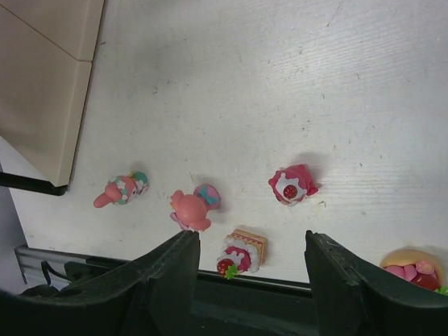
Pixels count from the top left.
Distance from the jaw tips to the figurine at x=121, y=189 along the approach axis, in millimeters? 180 mm
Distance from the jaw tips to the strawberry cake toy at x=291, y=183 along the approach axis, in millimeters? 110 mm
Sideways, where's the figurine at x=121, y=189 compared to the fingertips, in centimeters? left: 17.6 cm
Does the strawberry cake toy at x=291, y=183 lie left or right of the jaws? right
